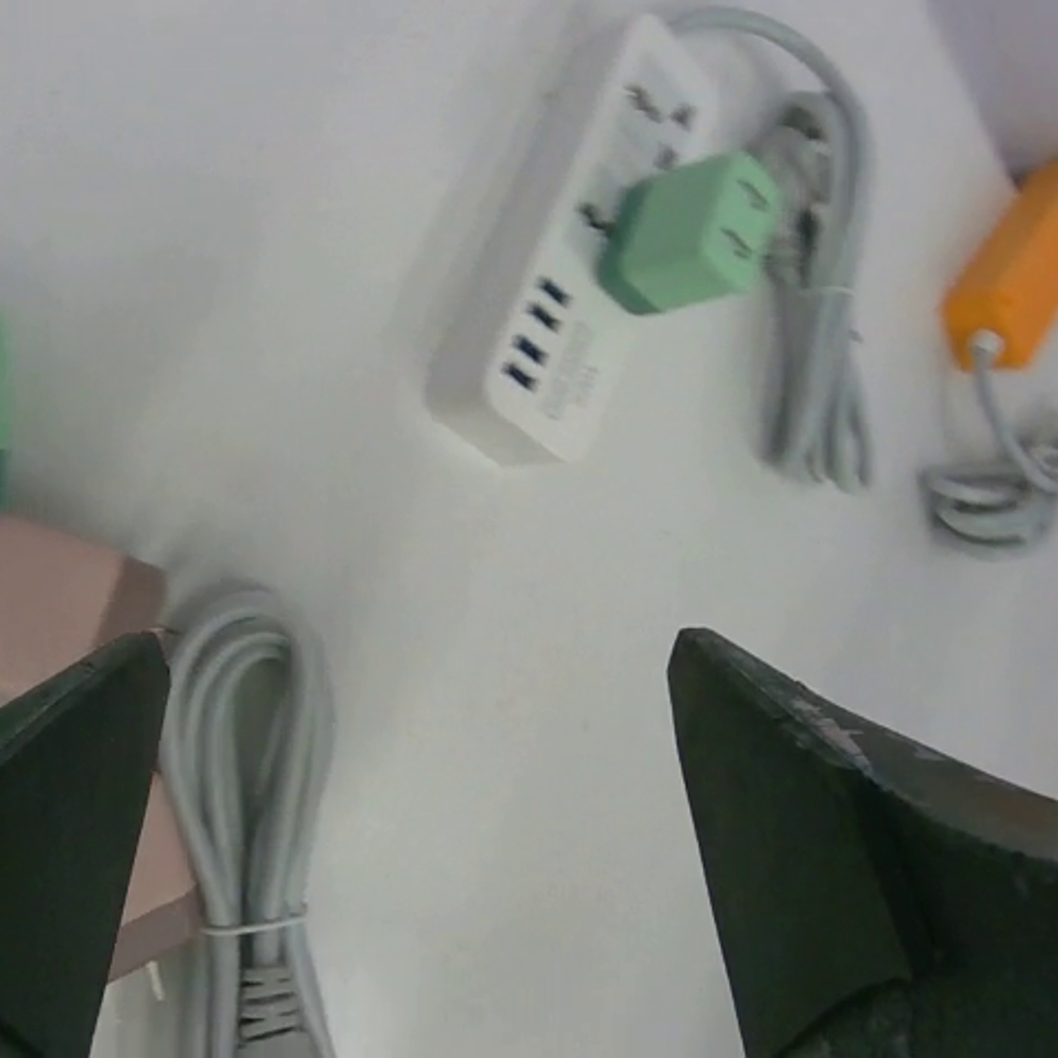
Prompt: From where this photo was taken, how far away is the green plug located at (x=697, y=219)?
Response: ~28.3 centimeters

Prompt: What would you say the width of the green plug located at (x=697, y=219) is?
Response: ~5.6 centimeters

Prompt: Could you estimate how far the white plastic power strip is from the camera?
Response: ~29.7 centimeters

